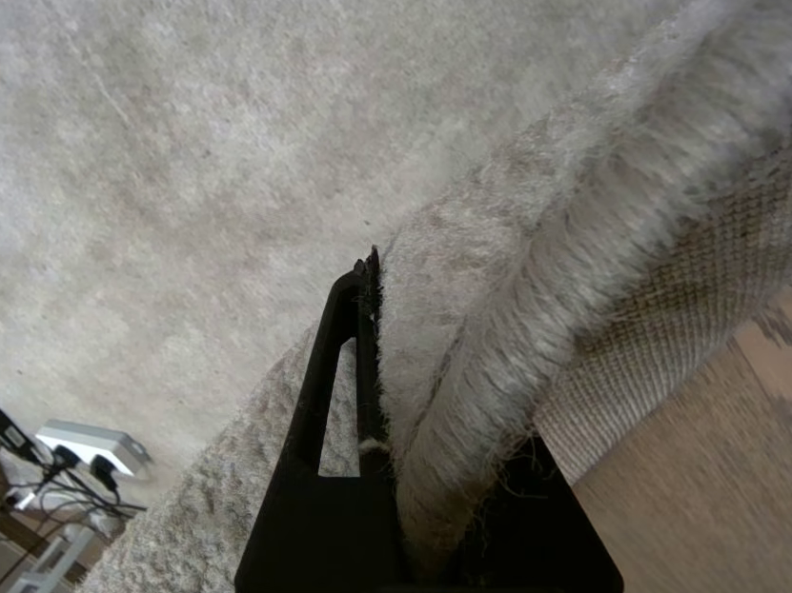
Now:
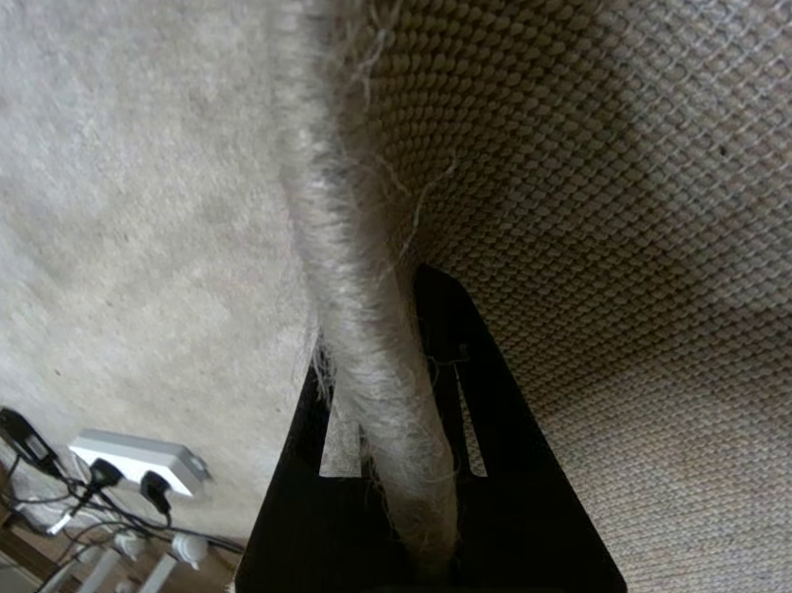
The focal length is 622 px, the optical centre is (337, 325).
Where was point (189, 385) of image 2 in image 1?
[115, 381]
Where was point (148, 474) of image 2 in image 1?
[96, 457]
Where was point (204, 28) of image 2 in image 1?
[60, 128]
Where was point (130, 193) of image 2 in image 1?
[39, 235]
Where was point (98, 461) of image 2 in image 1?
[58, 447]
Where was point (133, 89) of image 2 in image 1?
[25, 164]
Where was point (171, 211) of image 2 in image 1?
[70, 249]
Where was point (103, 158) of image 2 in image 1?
[16, 209]
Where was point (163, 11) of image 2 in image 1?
[32, 115]
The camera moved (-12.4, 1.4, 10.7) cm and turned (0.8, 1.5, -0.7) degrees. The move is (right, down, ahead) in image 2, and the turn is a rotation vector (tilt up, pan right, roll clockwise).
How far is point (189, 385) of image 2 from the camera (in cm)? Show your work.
Same point in image 1: (115, 381)
Lens distortion: small
With the camera's turn undone = (115, 381) rotated by (-0.8, -1.5, 0.7) degrees = (95, 388)
Parallax in x = 95 - 189 = -94 px
Pixels from centre = 95 - 337 = -242 px
Depth = (focal length * move right - pixels from centre * move ahead) / parallax = (622 * (-12.4) - (-242) * 10.7) / (-94) = (-7712.8 - (-2589.4)) / (-94) = -5123.4 / (-94) = 54.5 cm
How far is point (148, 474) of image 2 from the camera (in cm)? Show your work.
Same point in image 1: (96, 457)
Lens distortion: small
With the camera's turn undone = (96, 457) rotated by (-0.8, -1.5, 0.7) degrees = (75, 464)
Parallax in x = 75 - 148 = -73 px
Pixels from centre = 75 - 337 = -262 px
Depth = (focal length * move right - pixels from centre * move ahead) / parallax = (622 * (-12.4) - (-262) * 10.7) / (-73) = (-7712.8 - (-2803.4)) / (-73) = -4909.4 / (-73) = 67.3 cm
